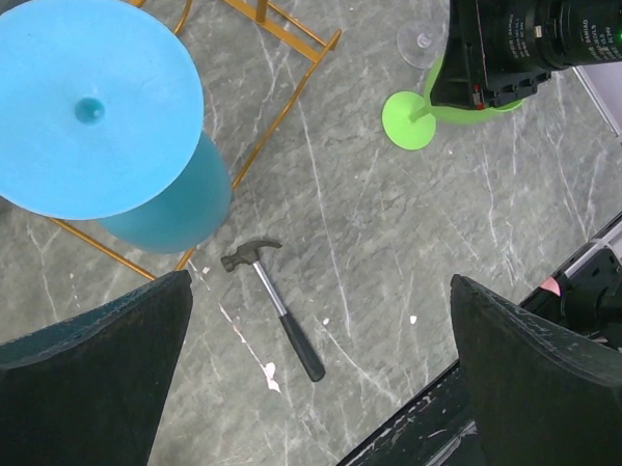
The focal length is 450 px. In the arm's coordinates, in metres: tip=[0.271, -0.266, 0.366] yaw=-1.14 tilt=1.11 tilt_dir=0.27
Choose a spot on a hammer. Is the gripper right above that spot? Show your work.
Hammer: at (245, 255)
Where the gripper would land: (234, 306)
Offset right in the image ≈ 0.007 m
Offset up in the image ≈ 0.053 m
Image right, in the arm's axes = (cos(yaw), sin(yaw)) = (cos(-1.14), sin(-1.14)) = (0.418, -0.909)
Image up, in the arm's axes = (-sin(yaw), cos(yaw)) = (0.909, 0.418)
Move = offset right × image right + offset up × image up = 0.007 × (0.418, -0.909) + 0.053 × (0.909, 0.418) = (0.051, 0.016) m
New position = tip + move = (0.271, -0.266) + (0.051, 0.016) = (0.322, -0.250) m
Distance to move = √(0.051² + 0.016²) = 0.053 m
Lined up (within 0.02 m)? 0.053 ≥ 0.02, so no
